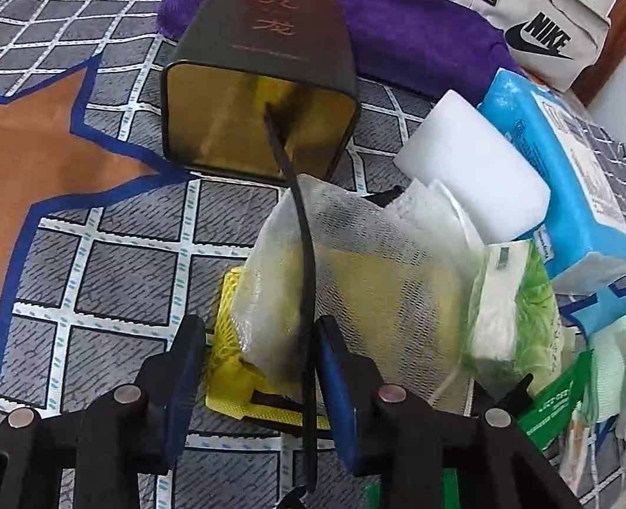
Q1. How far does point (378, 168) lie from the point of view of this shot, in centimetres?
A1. 20.1 cm from the camera.

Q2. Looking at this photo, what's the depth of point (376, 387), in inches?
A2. Somewhere near 3.4 in.

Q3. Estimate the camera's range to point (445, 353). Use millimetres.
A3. That's 124 mm.

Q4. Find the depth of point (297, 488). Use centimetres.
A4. It's roughly 11.3 cm from the lens.

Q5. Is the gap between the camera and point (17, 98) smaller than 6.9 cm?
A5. no

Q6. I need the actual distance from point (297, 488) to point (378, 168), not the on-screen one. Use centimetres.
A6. Best guess: 16.5 cm.

